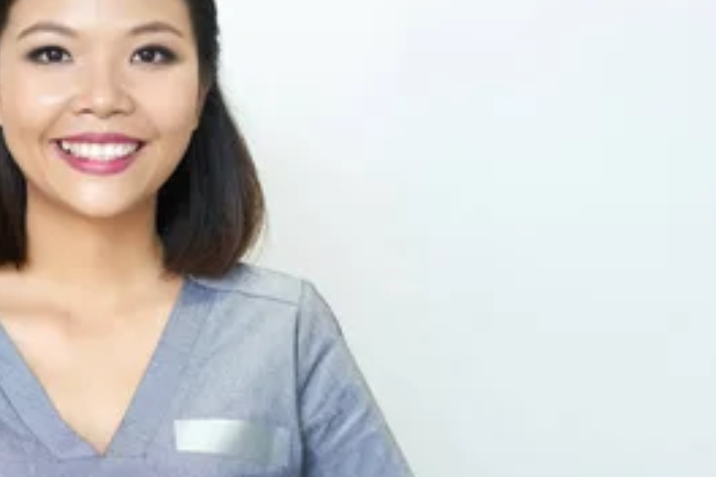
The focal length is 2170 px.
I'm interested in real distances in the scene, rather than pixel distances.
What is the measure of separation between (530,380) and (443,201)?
285mm

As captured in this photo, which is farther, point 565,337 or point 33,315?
point 565,337

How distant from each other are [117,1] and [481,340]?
113 centimetres

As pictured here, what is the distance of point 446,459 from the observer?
3.06 metres

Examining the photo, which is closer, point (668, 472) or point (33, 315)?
point (33, 315)

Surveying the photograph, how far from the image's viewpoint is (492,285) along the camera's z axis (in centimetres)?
306

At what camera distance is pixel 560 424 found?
3.09 m

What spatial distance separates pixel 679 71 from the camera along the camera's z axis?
122 inches

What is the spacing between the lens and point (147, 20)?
2.09 m

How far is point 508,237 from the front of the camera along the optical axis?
3.06m

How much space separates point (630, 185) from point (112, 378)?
1.20 meters

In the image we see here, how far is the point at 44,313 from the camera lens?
83.5 inches

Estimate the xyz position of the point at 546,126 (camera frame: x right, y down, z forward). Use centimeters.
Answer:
(27, -16, 306)

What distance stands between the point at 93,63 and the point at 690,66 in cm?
127

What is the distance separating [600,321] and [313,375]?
40.2 inches

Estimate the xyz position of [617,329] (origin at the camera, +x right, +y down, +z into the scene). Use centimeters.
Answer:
(37, 13, 310)

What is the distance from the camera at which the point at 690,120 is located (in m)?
3.11

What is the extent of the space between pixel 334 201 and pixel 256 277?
820 millimetres

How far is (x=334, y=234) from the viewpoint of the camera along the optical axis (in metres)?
3.02

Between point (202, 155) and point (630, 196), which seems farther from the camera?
point (630, 196)

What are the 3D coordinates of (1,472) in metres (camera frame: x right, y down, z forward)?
(-0.33, 0.22, 2.01)
